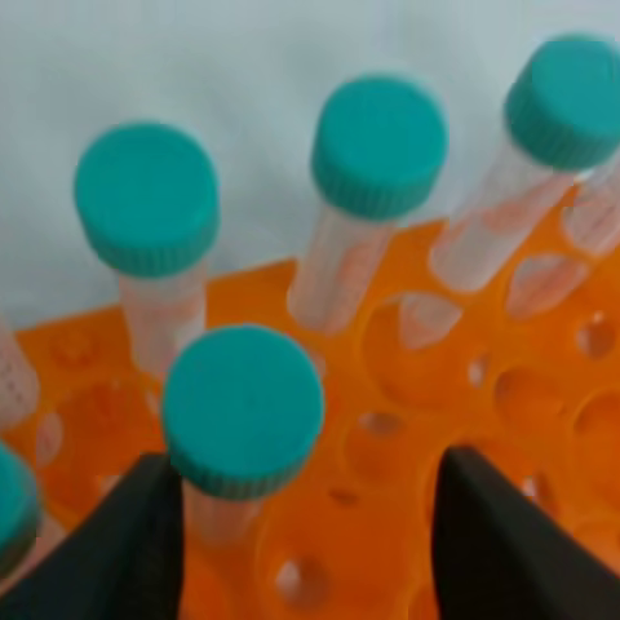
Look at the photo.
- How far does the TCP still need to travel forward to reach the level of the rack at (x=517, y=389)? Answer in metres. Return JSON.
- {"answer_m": 0.059}
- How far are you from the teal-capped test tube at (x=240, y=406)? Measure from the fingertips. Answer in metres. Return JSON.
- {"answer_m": 0.041}
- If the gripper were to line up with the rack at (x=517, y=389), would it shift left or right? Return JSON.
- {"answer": "right"}
